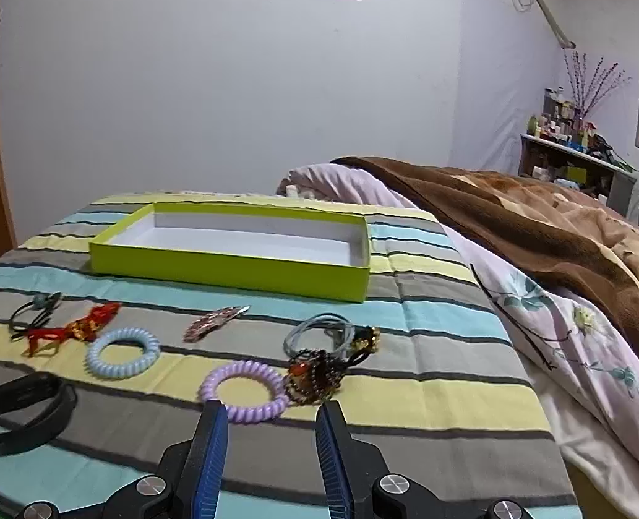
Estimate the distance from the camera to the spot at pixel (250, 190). 60.6 inches
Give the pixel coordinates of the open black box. no open black box visible
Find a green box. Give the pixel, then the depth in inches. (231, 265), 12.8 inches
